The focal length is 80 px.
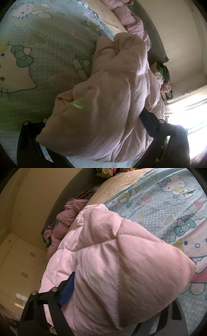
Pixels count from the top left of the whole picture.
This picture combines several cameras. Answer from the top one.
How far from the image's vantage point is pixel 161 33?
3.832 ft

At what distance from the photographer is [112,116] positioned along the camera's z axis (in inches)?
2.57

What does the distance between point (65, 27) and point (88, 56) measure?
0.081 meters

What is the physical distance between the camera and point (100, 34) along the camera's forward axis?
0.681ft

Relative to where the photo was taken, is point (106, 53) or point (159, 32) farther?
point (159, 32)

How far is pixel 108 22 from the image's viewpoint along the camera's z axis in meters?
0.381

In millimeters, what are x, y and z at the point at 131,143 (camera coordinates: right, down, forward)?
(40, 84, 81)

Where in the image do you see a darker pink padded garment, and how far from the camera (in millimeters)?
[130,19], 750 millimeters

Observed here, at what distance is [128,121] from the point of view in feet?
0.251

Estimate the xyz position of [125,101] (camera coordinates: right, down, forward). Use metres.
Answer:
(0.022, 0.018, 0.074)

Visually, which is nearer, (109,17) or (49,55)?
(49,55)

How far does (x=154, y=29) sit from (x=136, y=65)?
1.838m

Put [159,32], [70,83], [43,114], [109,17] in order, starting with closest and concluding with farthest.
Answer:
1. [43,114]
2. [70,83]
3. [109,17]
4. [159,32]

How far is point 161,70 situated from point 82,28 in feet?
5.402

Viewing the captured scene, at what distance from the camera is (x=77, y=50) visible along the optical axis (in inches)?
5.04

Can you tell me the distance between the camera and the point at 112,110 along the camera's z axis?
67 millimetres

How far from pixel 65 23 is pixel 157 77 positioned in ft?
5.318

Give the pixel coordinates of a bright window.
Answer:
(191, 116)

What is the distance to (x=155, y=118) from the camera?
69mm

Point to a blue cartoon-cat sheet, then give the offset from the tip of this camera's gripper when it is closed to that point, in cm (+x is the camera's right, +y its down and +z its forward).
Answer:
(38, 54), offset (-8.2, -7.1, -5.9)
